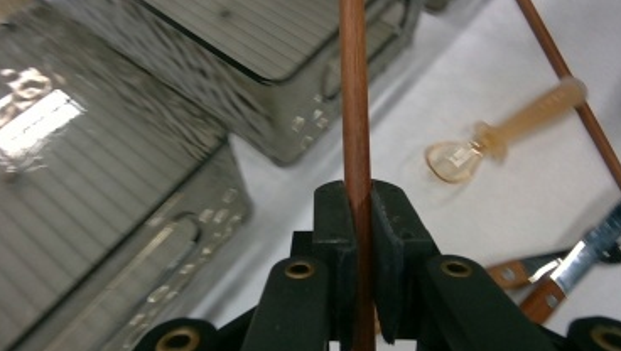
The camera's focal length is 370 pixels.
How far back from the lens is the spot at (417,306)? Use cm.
7.4

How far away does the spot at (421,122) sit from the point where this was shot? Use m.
0.242

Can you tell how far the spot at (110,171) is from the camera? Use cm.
22.6

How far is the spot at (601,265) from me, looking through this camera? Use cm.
19.3

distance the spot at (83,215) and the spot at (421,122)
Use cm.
21.3

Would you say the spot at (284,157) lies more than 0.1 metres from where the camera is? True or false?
true

